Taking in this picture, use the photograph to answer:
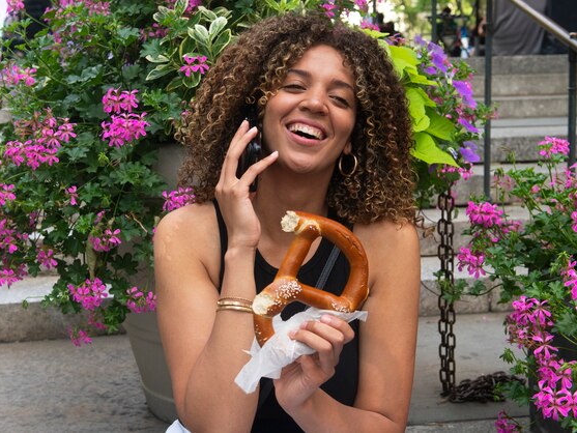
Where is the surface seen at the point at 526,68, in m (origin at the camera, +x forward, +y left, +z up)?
(8.91, -2.40, 1.49)

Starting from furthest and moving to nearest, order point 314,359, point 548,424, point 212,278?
1. point 548,424
2. point 212,278
3. point 314,359

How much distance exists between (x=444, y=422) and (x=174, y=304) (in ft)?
5.33

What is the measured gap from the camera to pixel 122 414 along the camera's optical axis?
3.61m

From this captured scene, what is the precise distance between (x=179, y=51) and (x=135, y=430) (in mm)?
1493

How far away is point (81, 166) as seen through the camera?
3099 millimetres

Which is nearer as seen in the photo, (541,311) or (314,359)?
(314,359)

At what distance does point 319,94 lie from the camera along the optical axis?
2.23m

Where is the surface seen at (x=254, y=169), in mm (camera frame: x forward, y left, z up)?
(2061, 80, 110)

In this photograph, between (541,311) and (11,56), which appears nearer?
(541,311)

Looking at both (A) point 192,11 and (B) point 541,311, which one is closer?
(B) point 541,311

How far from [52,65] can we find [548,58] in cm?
687

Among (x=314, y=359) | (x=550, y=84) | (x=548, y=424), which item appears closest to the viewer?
(x=314, y=359)

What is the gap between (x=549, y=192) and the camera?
2.85m

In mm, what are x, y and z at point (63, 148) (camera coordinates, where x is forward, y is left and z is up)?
(2988, 760, 229)

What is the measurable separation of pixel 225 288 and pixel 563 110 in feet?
21.3

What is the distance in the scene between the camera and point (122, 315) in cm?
310

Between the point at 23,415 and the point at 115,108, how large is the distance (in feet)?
4.66

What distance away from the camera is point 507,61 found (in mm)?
8915

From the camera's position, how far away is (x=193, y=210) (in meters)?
2.39

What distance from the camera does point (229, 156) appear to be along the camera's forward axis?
2.10 metres

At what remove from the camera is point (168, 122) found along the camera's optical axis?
299 cm

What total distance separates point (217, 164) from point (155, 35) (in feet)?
3.03
